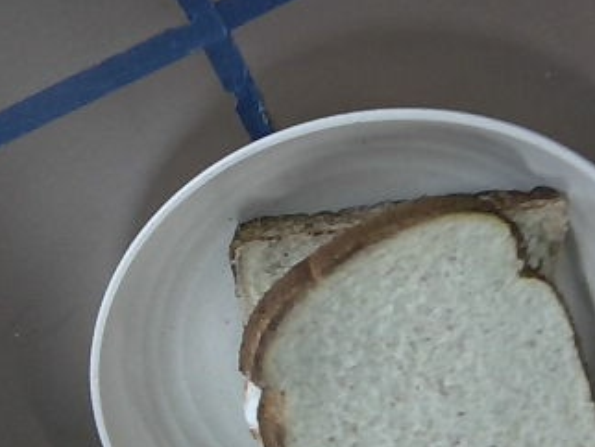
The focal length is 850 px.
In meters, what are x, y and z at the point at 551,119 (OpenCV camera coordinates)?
(0.082, -0.034, 0.274)

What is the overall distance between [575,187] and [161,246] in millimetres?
132

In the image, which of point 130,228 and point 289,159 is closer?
point 289,159

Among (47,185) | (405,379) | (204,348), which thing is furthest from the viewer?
(204,348)

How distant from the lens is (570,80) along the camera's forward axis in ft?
0.881

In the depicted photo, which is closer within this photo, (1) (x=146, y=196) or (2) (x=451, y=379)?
(2) (x=451, y=379)

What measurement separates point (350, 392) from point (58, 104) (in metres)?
0.130

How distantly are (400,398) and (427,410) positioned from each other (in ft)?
0.036

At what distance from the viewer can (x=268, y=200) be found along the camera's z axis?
10.97 inches

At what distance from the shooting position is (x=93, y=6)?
0.859ft

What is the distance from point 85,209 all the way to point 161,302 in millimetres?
41

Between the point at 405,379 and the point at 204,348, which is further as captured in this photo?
the point at 204,348

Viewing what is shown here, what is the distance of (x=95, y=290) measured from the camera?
1.000 feet

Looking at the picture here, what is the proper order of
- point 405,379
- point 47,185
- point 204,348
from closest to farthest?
point 405,379, point 47,185, point 204,348

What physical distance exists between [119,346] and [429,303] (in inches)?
4.17

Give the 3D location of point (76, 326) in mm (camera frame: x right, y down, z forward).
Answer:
(-79, 37, 311)

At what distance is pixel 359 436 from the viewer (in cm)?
26.8

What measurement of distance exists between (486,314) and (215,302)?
95 mm

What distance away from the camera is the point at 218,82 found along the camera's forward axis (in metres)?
0.271

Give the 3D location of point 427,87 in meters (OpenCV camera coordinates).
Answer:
(0.042, -0.043, 0.271)

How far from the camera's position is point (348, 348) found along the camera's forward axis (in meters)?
0.258

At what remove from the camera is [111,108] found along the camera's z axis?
0.276 m

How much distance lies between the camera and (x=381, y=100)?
273 mm
